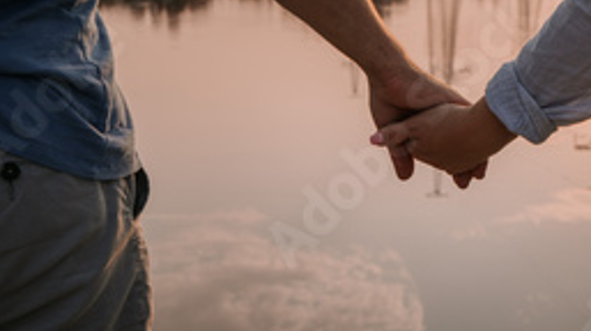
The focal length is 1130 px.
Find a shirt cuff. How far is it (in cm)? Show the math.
Location: (518, 106)
Endpoints: (495, 72), (543, 139)
Size in the image = √((543 − 495)² + (139 − 72)²) = 82 px
Physical size ≈ 9.5 cm
Depth = focal length × physical size / size in the image = 1130 × 9.5 / 82 = 130.9 cm
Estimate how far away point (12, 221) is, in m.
1.157
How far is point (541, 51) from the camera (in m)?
1.251
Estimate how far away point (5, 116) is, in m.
1.146
